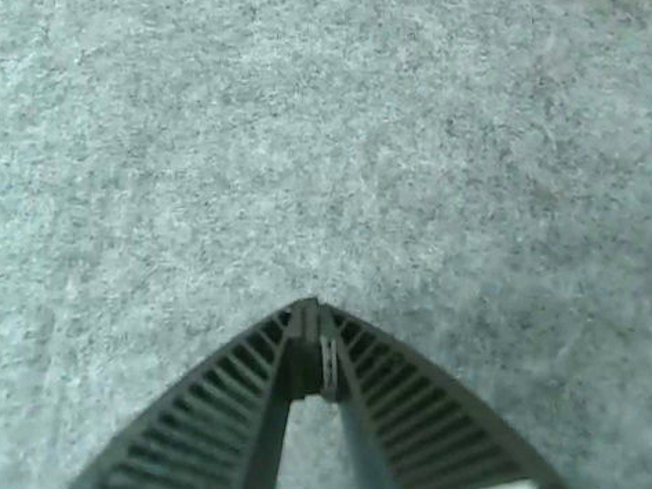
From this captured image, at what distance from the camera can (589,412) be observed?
0.529ft

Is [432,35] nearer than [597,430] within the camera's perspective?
No

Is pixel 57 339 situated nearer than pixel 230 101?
Yes

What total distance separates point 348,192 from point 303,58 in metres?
0.055

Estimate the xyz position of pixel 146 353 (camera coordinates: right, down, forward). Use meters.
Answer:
(-0.049, 0.030, 0.176)

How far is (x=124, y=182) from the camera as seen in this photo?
0.198 m

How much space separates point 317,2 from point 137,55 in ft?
0.219

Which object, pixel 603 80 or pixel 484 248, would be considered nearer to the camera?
pixel 484 248

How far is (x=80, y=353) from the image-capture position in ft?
0.584

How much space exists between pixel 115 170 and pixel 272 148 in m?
0.050

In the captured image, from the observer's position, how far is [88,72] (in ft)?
0.710

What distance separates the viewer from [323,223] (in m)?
0.188

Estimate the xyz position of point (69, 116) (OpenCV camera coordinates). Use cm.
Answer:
(-8.5, -4.3, 20.9)

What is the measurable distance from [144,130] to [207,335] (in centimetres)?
7.4

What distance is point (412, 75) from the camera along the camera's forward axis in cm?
20.7

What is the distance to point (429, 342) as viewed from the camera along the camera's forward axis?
0.563 ft

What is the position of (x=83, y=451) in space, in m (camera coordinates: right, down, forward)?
(-0.062, 0.053, 0.168)

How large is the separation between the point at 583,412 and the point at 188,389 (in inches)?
4.30

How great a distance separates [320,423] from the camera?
16.6 centimetres

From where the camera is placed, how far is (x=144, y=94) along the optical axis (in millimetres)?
211

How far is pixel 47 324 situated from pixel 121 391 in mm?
31

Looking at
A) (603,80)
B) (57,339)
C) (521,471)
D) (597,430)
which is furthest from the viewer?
(603,80)

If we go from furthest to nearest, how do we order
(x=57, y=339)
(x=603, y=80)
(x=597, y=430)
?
(x=603, y=80)
(x=57, y=339)
(x=597, y=430)
